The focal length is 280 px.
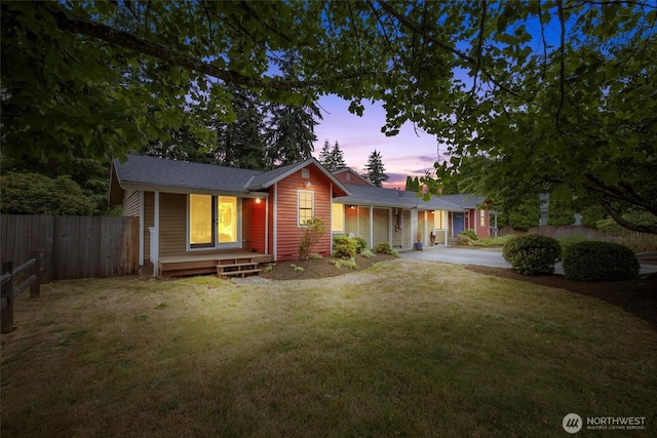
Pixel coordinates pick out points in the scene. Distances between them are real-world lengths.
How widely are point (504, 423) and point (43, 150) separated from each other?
449 centimetres

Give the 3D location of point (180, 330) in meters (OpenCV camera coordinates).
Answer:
(-2.34, 1.76, 4.35)

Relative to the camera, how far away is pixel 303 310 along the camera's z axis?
17.9 ft

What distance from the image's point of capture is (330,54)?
3801 millimetres

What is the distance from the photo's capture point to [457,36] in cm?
335

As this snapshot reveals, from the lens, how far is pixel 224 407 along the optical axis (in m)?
2.54

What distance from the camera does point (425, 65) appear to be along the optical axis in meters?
3.14

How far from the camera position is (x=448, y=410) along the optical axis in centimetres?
250

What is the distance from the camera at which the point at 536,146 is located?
8.81 ft

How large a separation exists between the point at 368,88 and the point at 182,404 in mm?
4201

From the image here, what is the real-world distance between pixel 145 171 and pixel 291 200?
5.17 m

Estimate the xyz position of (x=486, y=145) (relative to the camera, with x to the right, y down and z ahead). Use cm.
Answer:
(175, -82, 306)

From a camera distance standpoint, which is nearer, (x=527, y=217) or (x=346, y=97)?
(x=346, y=97)

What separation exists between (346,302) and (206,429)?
4061 millimetres

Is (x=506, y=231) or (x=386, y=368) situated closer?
(x=386, y=368)

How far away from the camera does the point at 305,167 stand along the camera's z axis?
37.6ft

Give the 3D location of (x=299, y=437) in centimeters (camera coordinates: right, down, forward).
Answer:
(-23, 173, 219)

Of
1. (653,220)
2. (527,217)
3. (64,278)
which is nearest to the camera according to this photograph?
(64,278)

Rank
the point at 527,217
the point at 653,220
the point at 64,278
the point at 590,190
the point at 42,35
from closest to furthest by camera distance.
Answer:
the point at 42,35 < the point at 590,190 < the point at 64,278 < the point at 653,220 < the point at 527,217

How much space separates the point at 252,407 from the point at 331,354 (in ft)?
4.22

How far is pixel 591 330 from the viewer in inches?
176

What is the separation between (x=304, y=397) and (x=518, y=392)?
2160 millimetres

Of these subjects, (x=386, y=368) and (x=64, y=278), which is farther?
(x=64, y=278)
